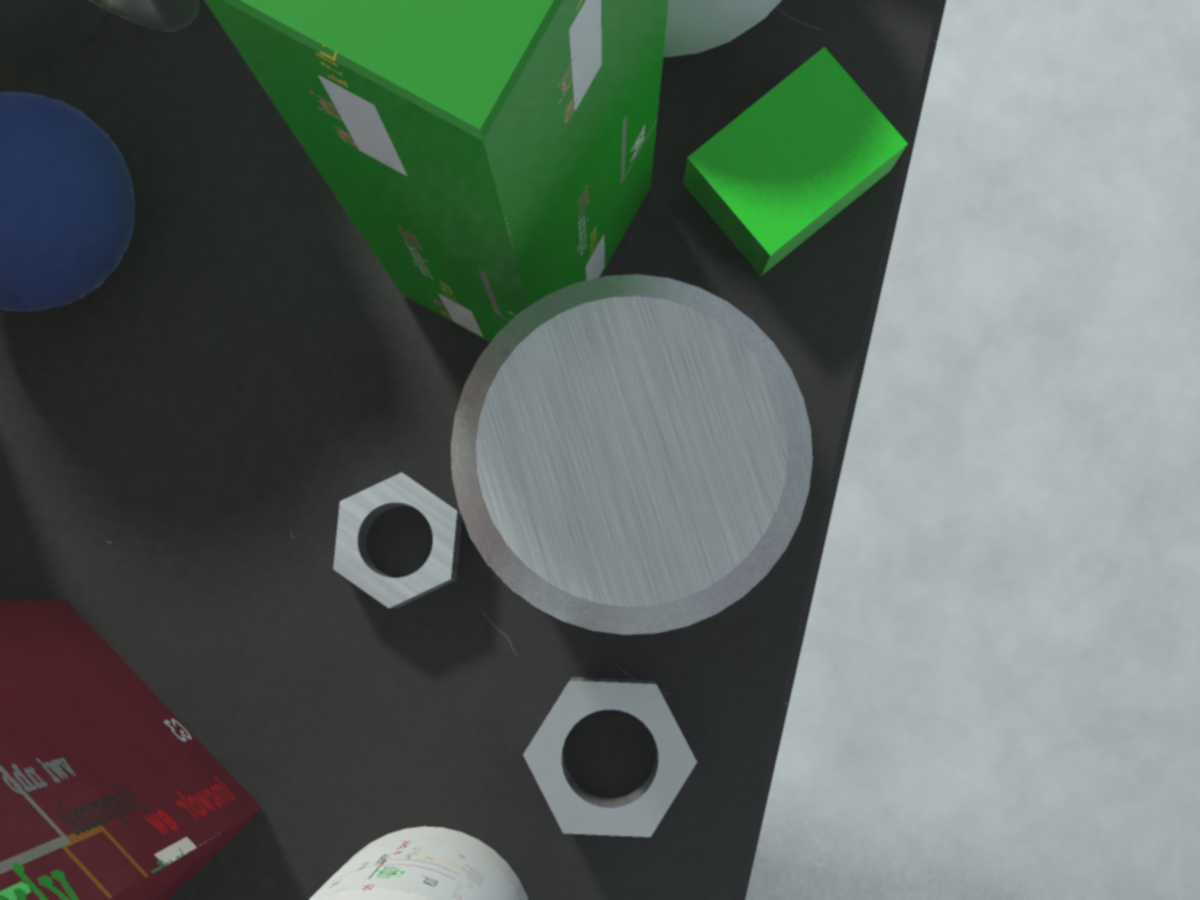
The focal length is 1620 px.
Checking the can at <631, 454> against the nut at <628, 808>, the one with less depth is the can.
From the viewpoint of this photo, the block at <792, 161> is 35 cm away.
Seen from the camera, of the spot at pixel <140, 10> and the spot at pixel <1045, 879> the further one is the spot at pixel <1045, 879>.
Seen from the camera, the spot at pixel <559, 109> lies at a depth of 22 cm.
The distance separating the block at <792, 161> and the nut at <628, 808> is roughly 14 cm.
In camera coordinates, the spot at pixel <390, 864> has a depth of 31 cm.
